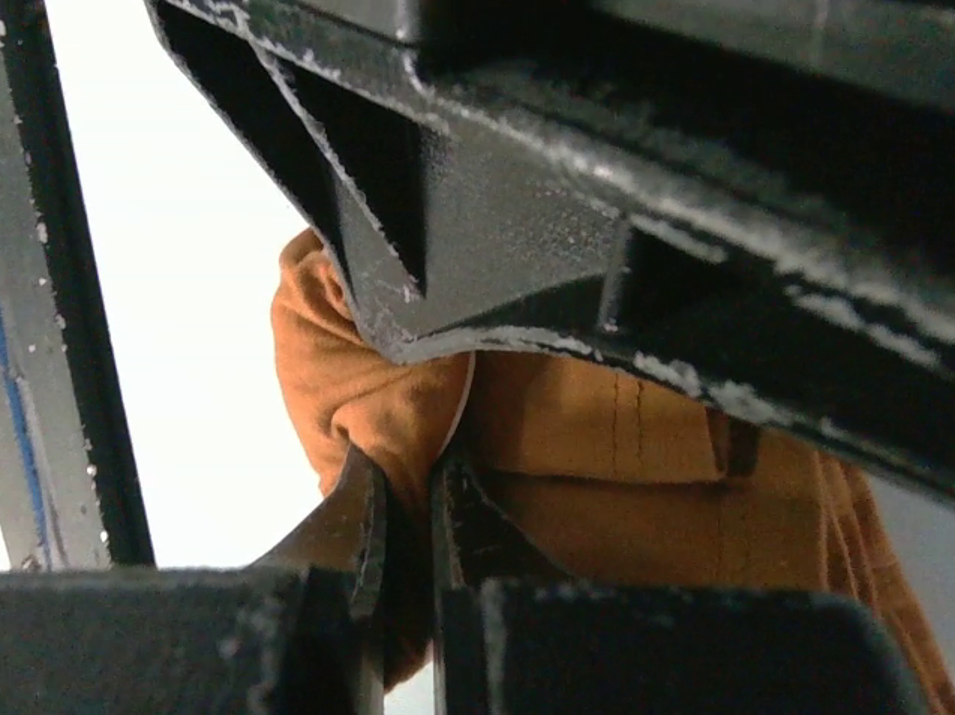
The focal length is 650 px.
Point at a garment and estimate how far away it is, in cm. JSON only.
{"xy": [622, 498], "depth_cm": 11.4}
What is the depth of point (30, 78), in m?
0.241
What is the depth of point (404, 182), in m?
0.081
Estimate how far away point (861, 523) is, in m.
0.112
